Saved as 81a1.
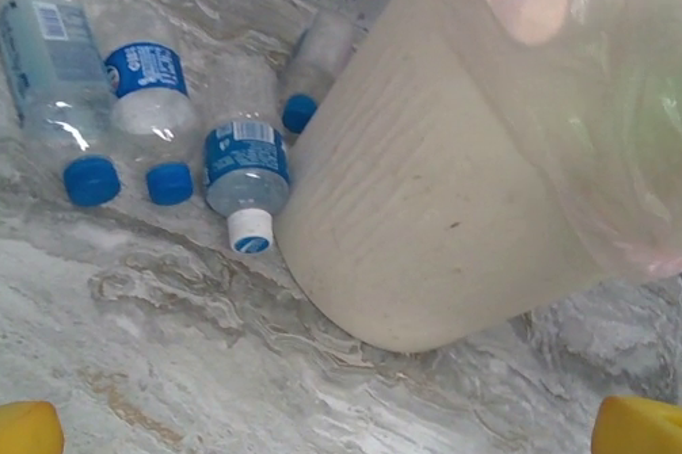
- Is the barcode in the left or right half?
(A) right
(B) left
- B
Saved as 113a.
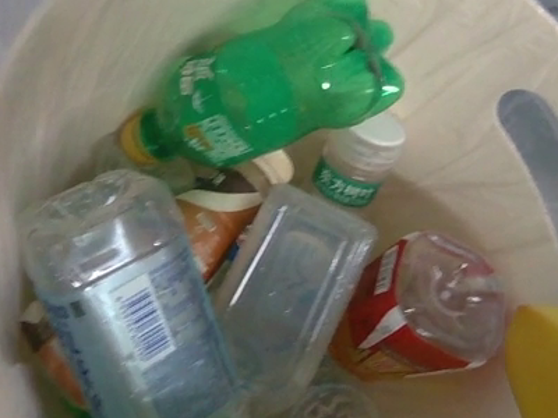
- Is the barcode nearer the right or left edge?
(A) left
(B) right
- A
